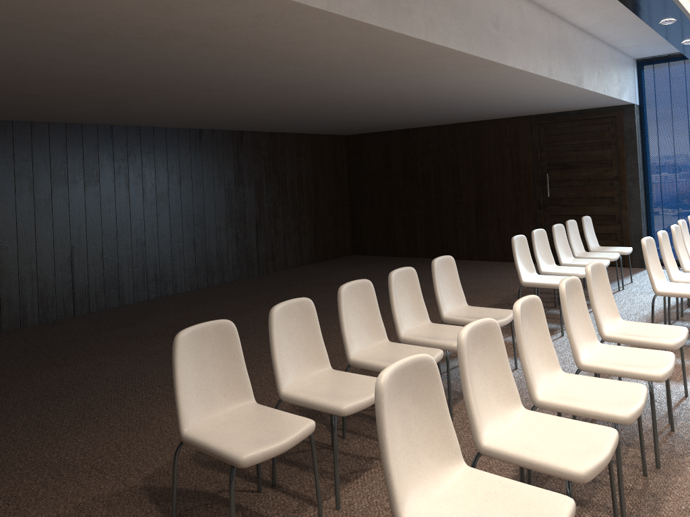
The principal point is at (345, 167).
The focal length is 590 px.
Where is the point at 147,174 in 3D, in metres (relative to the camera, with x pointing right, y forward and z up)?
(-2.83, 8.44, -0.10)

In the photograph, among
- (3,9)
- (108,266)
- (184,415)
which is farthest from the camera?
(108,266)

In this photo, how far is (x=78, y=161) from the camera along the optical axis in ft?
25.1

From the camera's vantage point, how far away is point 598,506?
8.86ft

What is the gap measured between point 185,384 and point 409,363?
1.15 metres

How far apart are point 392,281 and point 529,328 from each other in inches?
46.9

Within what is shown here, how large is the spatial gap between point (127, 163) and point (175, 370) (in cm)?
605

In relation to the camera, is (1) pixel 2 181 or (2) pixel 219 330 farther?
(1) pixel 2 181

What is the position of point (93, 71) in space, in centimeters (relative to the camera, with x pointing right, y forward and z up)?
(-188, 440, 72)

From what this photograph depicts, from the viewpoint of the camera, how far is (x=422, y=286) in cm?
827

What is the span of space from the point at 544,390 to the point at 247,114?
5.57 meters

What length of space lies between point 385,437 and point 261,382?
115 inches

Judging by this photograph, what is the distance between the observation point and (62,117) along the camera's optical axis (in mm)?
6977

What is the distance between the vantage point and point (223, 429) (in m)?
2.67

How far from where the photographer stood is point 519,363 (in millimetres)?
4747

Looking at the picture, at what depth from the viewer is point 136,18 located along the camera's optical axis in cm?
311

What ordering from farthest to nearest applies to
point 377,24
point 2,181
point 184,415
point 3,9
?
point 2,181, point 377,24, point 3,9, point 184,415

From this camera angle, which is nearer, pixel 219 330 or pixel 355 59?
pixel 219 330

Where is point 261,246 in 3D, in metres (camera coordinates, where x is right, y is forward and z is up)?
(-1.43, 10.11, -1.36)

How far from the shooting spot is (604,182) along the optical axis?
30.0 feet

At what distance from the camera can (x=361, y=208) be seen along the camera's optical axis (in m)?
12.0

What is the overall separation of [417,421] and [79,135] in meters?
6.81

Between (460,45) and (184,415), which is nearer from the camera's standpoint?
(184,415)
